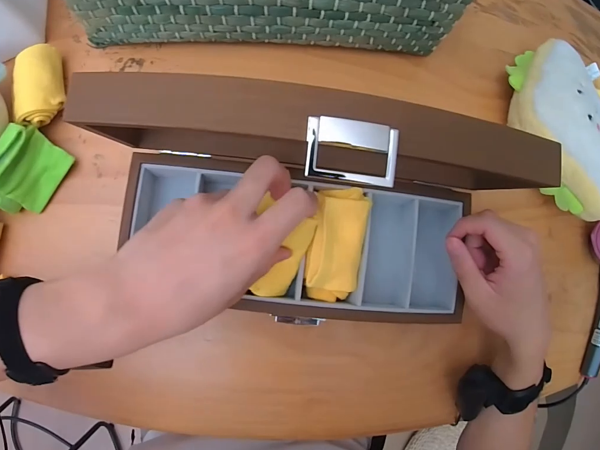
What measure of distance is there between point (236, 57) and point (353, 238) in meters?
0.220

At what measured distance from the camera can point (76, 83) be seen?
0.528ft

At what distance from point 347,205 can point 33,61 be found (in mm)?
354

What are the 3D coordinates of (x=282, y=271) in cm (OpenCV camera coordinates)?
(-1.3, 3.7, 29.0)

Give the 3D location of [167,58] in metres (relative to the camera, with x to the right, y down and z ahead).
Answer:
(-0.136, -0.179, 0.339)

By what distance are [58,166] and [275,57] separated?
9.87 inches

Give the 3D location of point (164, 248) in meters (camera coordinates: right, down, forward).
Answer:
(-0.077, 0.014, 0.198)

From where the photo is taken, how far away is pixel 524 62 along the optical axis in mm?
355

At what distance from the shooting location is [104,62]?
1.072 feet

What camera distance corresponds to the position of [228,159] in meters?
0.291

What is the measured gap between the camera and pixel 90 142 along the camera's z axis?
1.045 ft

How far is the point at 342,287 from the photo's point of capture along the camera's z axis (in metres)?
0.298

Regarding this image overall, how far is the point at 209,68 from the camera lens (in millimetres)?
345

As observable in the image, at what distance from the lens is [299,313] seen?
0.966ft

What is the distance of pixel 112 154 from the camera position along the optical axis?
0.321 m
